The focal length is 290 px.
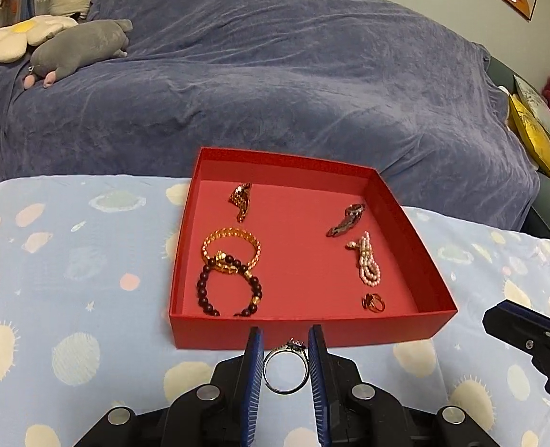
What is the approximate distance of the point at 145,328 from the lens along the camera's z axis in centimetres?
21.3

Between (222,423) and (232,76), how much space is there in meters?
0.931

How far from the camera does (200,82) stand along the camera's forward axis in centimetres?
77.3

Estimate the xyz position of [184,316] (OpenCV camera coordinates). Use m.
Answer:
(-0.058, 0.058, 0.176)

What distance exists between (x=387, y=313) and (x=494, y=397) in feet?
0.515

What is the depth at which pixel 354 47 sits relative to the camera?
1029 mm

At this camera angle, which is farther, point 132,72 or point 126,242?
point 132,72

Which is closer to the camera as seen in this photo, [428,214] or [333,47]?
[428,214]

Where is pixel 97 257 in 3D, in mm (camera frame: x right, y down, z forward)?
(-178, 28, 256)

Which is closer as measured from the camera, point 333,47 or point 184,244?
point 184,244

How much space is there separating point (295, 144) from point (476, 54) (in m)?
1.353

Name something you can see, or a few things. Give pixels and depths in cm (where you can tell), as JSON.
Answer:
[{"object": "blue-grey cover", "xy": [286, 77], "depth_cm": 89.0}, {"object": "red box", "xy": [305, 327]}, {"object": "gold ring", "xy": [373, 302]}, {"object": "silver ring", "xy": [285, 369]}]

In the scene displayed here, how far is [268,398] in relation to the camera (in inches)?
7.40

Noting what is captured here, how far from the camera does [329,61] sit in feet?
3.357

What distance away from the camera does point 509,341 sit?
123 millimetres

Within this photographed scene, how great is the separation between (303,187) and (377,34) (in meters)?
1.092

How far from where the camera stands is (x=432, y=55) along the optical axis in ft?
3.669

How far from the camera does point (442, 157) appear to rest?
0.848 metres
